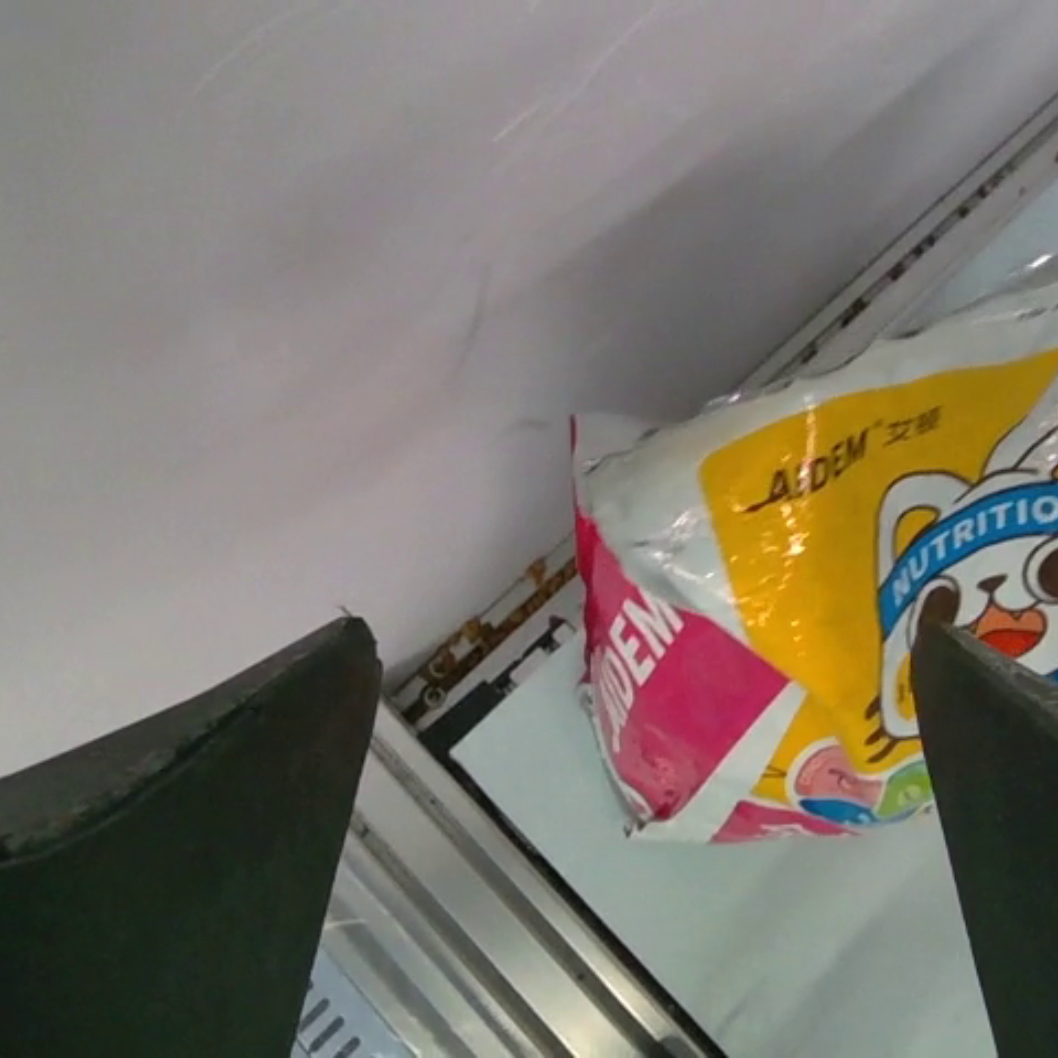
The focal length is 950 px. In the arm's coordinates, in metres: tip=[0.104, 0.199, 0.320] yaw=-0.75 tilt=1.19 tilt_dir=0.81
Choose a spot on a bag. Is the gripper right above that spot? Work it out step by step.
Bag: pixel (1052, 483)
Where the gripper would land: (625, 761)
Error right in the picture ≈ 0.123 m
Error up in the picture ≈ 0.069 m
Picture right, in the arm's axes = (cos(yaw), sin(yaw)) = (cos(-0.75), sin(-0.75)) = (0.732, -0.682)
Picture up, in the arm's axes = (-sin(yaw), cos(yaw)) = (0.682, 0.732)
Move = error right × picture right + error up × picture up = 0.123 × (0.732, -0.682) + 0.069 × (0.682, 0.732) = (0.137, -0.033) m
New position = tip + move = (0.104, 0.199) + (0.137, -0.033) = (0.241, 0.166) m
Length of the move = √(0.137² + (-0.033)²) = 0.141 m
Lined up (within 0.02 m)? 0.141 ≥ 0.02, so no
